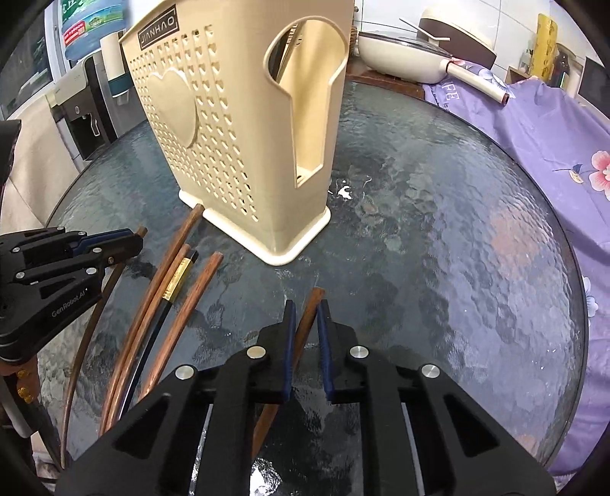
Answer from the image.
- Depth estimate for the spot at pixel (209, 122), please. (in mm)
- 85 millimetres
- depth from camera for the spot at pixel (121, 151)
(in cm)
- 28.3 centimetres
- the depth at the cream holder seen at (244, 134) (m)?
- 0.078 metres
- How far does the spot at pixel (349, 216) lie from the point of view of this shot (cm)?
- 17.8 centimetres
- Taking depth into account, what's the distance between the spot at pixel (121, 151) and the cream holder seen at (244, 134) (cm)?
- 37.3 centimetres
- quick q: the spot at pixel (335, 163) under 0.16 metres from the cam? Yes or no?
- No
